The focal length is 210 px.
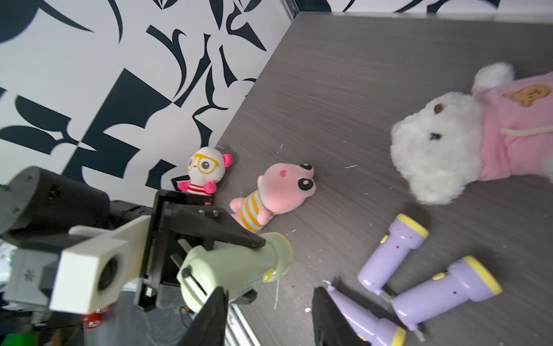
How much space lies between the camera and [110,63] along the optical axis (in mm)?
498

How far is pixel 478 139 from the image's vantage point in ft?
0.824

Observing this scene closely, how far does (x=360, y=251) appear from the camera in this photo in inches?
14.52

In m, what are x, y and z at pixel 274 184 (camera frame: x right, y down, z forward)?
(-0.005, 0.020, 0.406)

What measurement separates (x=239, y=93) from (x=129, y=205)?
0.578 m

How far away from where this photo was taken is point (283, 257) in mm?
207

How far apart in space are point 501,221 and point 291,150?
1.242ft

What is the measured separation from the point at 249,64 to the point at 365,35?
36.4 centimetres

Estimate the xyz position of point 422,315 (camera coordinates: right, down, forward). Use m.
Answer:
(0.194, 0.176, 0.276)

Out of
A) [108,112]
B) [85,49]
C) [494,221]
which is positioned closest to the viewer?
[494,221]

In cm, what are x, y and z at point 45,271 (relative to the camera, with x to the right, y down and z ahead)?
(-11.8, 4.7, 10.4)

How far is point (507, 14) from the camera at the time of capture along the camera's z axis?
376 millimetres

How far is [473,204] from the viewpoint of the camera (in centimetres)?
31.1

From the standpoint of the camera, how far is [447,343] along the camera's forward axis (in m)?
0.278

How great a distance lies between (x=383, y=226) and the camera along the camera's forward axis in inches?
14.29

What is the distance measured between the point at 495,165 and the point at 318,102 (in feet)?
1.162

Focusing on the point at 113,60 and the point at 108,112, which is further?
the point at 108,112

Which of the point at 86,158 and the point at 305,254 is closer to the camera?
the point at 305,254

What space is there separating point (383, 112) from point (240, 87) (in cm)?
48.6

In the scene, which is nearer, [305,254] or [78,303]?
[78,303]

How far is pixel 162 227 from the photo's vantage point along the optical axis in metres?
0.181

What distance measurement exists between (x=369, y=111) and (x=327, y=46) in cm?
24.6

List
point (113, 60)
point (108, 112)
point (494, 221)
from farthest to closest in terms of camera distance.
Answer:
point (108, 112)
point (113, 60)
point (494, 221)
